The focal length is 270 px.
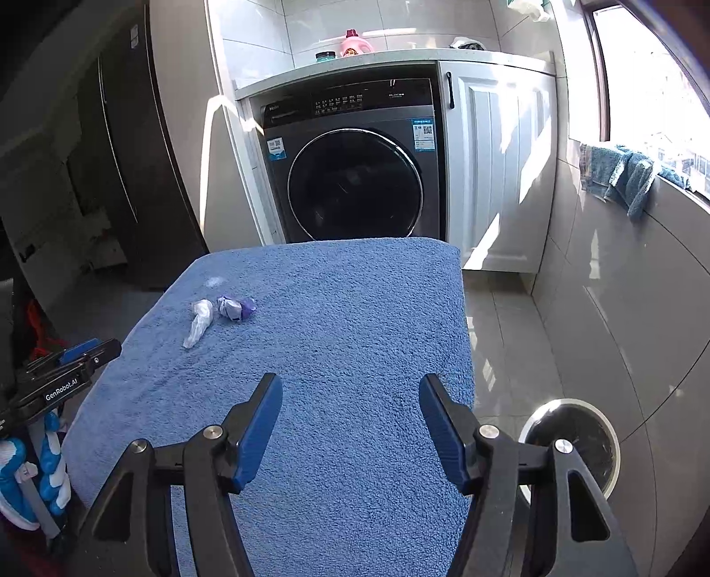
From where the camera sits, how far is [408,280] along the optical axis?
1.319 ft

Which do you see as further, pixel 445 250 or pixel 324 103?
pixel 324 103

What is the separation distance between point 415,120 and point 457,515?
0.909 m

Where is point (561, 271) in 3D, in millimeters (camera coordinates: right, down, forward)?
(719, -129, 724)

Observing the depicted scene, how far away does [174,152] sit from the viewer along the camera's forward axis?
0.816m

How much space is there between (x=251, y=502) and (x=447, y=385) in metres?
0.222

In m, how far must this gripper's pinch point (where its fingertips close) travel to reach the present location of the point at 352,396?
0.151

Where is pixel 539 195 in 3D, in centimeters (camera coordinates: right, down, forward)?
(66.4, -40.0, 72.7)

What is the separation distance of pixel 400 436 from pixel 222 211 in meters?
1.064

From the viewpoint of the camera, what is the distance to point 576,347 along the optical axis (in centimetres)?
60.7

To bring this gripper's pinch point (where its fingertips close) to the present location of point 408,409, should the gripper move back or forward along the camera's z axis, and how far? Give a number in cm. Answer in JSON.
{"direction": "forward", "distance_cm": 11.7}

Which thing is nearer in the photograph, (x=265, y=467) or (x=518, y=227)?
(x=265, y=467)

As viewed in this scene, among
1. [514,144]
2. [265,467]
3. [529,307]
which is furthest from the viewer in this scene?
[529,307]

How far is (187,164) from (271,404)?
1164mm

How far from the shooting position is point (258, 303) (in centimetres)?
41.9

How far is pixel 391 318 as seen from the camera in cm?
34.9

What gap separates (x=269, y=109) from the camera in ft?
2.447

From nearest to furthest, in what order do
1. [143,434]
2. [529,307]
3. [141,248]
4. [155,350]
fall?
[143,434], [155,350], [529,307], [141,248]

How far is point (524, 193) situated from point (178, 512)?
1140 mm

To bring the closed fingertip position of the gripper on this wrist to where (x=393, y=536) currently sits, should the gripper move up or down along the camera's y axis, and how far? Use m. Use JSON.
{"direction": "down", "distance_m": 0.141}

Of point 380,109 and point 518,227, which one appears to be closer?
point 380,109

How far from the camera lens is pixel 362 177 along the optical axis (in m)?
0.825

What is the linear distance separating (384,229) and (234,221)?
598 mm

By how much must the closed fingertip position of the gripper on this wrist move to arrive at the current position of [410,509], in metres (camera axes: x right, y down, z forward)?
(0.047, 0.125, 0.043)

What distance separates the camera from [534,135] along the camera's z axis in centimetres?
59.9

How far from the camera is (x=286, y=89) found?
700mm

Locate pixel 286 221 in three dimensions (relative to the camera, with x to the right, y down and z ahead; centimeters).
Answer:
(-25.7, -35.1, 103.3)
